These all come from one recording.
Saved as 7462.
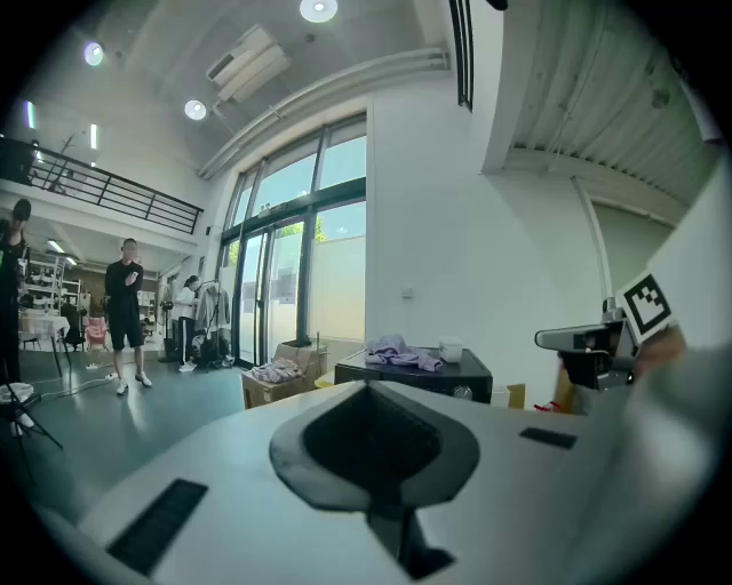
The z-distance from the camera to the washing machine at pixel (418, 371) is 0.56 m.
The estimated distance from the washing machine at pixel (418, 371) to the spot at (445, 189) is 1.58 m.
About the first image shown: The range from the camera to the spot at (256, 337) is 2.47 m.
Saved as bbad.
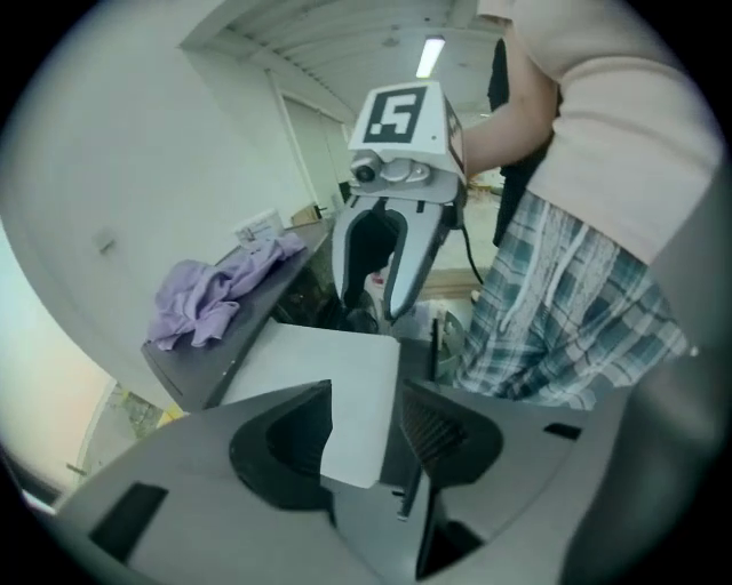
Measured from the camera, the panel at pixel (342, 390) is 0.19 m away.
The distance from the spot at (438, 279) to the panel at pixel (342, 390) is 1.41 m.
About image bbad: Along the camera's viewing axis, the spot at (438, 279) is 1.41 m out.
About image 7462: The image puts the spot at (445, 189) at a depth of 1.34 m.
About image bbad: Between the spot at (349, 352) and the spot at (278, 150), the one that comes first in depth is the spot at (349, 352).
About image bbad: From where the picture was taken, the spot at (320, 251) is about 0.39 m away.
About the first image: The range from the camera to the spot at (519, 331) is 1.06 m.
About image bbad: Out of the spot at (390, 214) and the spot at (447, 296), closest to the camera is the spot at (390, 214).
